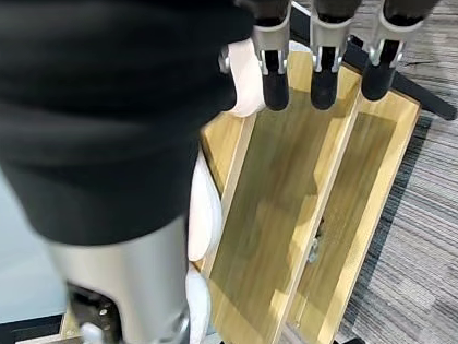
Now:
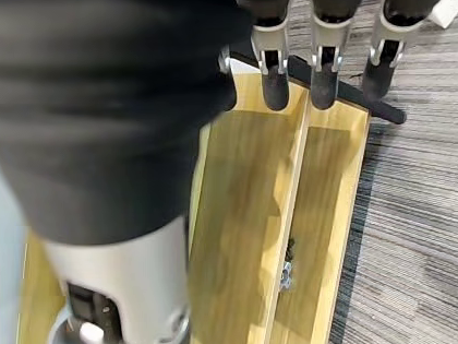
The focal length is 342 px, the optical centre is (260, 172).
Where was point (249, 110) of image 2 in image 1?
[300, 90]
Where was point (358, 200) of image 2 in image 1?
[393, 191]
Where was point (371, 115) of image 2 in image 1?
[421, 107]
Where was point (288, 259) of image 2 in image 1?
[317, 236]
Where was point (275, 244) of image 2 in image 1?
[308, 221]
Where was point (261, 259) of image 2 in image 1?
[292, 233]
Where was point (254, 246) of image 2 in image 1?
[286, 222]
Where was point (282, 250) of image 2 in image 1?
[314, 228]
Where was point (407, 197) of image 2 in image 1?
[443, 195]
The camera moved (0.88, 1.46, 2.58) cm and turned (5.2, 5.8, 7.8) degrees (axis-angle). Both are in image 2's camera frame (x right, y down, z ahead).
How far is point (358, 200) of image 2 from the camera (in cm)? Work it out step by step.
In image 1: (393, 191)
Lens distortion: small
Without the rotation = (393, 191) rotated by (-5.2, -5.8, -7.8) degrees = (359, 206)
Disparity in y = 206 - 200 = 6 px, too small to triangulate
Depth by eye ≈ 73.5 cm
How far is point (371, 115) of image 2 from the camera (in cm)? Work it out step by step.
In image 1: (421, 107)
Lens distortion: small
Without the rotation = (421, 107) rotated by (-5.2, -5.8, -7.8) degrees = (371, 123)
Disparity in y = 123 - 115 = 8 px, too small to triangulate
Depth by eye ≈ 63.9 cm
